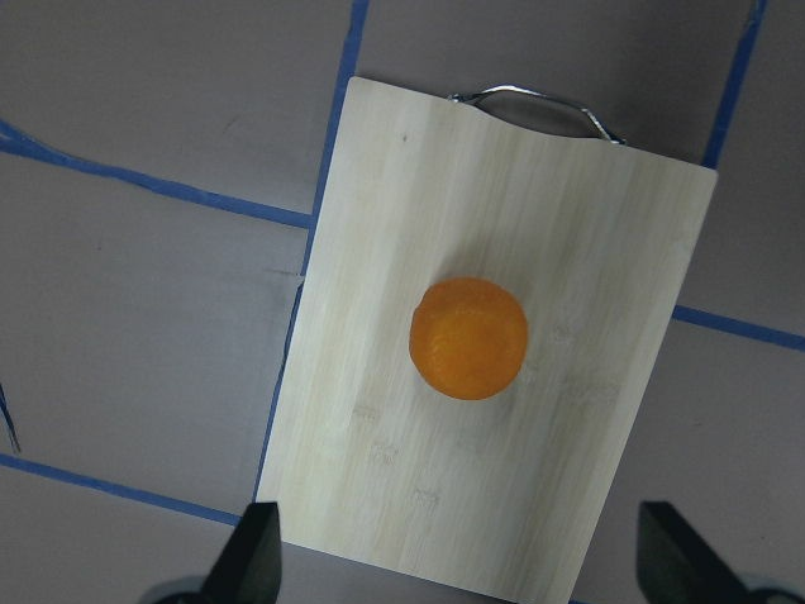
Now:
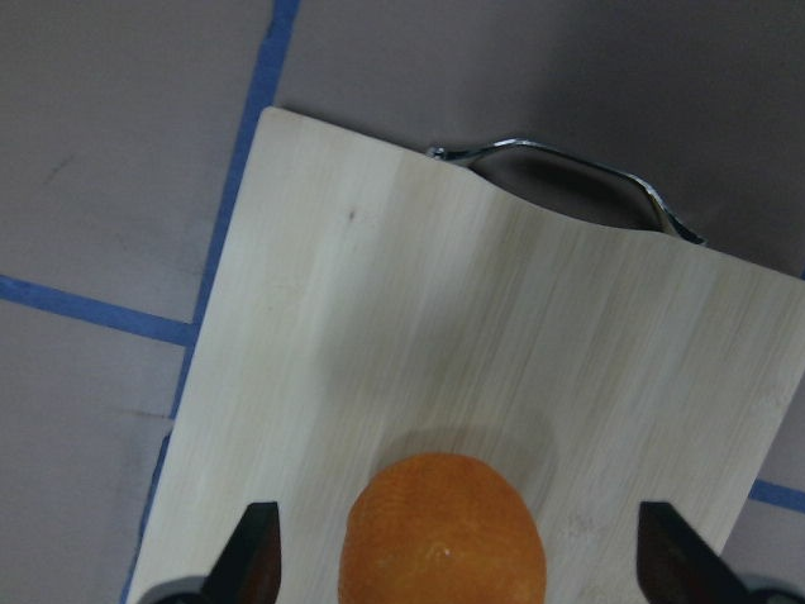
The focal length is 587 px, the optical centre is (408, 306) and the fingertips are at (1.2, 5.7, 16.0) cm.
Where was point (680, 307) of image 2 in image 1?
[613, 185]
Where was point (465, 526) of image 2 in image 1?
[477, 297]
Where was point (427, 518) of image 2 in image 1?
[456, 294]
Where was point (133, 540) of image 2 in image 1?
[281, 351]
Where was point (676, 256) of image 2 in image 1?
[607, 153]
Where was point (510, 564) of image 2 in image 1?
[502, 315]
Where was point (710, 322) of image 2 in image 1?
[634, 194]
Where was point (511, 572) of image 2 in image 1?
[503, 319]
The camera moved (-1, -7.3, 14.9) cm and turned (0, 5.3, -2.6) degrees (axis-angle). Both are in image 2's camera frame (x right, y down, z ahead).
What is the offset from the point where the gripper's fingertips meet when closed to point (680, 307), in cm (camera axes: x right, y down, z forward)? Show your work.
Same point in image 1: (613, 185)
Lens distortion: small
With the camera's turn undone = (613, 185) rotated by (0, -5.3, 2.6) degrees = (559, 196)
Parallax in x = 559 − 680 = -121 px
Pixels from centre = 559 − 408 = 151 px
Depth = (focal length × move right − pixels from centre × move ahead) ÷ parallax = (587 × (-1) − 151 × 14.9) ÷ (-121) = (-587 − 2249.9) ÷ (-121) = -2836.9 ÷ (-121) = 23.4 cm
Right of the camera = (x − centre x) × depth ÷ focal length = (680 − 408) × 23.4 ÷ 587 = 10.8 cm
Down from the camera = (y − centre y) × depth ÷ focal length = (307 − 306) × 23.4 ÷ 587 = 0.0 cm
Offset = (right, down, depth) − fingertips = (10.8, 0.0, 23.4) − (1.2, 5.7, 16.0) = (9.6, -5.7, 7.4) cm
Between the fingers? no
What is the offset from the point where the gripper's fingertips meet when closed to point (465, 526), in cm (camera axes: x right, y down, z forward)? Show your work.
Same point in image 1: (477, 297)
Lens distortion: small
With the camera's turn undone = (477, 297) rotated by (0, -5.3, 2.6) degrees = (423, 299)
Parallax in y = 299 − 526 = -227 px
Pixels from centre = 299 − 306 = -7 px
Depth = (focal length × move down − pixels from centre × move ahead) ÷ parallax = (587 × (-7.3) − (-7) × 14.9) ÷ (-227) = (-4285.1 − (-104.3)) ÷ (-227) = -4180.8 ÷ (-227) = 18.4 cm
Right of the camera = (x − centre x) × depth ÷ focal length = (465 − 408) × 18.4 ÷ 587 = 1.8 cm
Down from the camera = (y − centre y) × depth ÷ focal length = (526 − 306) × 18.4 ÷ 587 = 6.9 cm
Offset = (right, down, depth) − fingertips = (1.8, 6.9, 18.4) − (1.2, 5.7, 16.0) = (0.6, 1.2, 2.4) cm
Between the fingers? no
